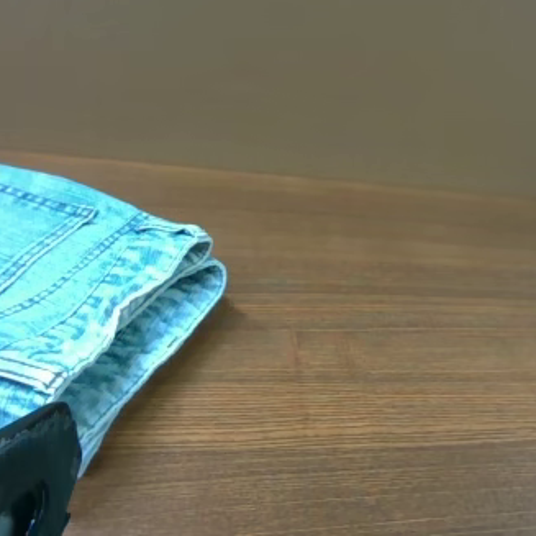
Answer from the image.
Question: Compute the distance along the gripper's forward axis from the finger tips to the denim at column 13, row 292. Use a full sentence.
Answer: In the pointing direction, the distance still to close between the jaws and the denim at column 13, row 292 is 7.9 in.

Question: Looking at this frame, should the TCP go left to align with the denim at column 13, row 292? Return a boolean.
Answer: True

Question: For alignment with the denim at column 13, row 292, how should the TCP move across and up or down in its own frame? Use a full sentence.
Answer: In the gripper's frame, pointing the fingers straight at the denim at column 13, row 292 calls for a shift of 7.7 in left and 3.7 in down.

